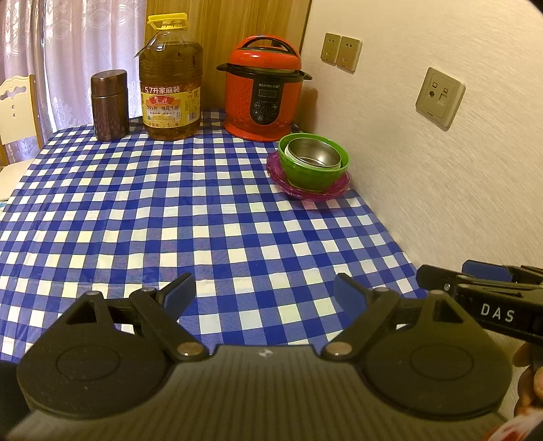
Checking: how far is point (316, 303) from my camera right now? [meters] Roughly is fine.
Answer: About 0.35 m from the camera.
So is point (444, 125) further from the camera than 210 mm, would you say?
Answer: Yes.
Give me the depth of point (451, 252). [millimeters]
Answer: 339 mm, roughly.
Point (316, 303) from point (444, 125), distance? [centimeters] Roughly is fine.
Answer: I get 35 cm.
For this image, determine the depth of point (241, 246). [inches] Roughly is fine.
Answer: Depth: 16 in.
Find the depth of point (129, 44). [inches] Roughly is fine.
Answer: I'd say 43 in.
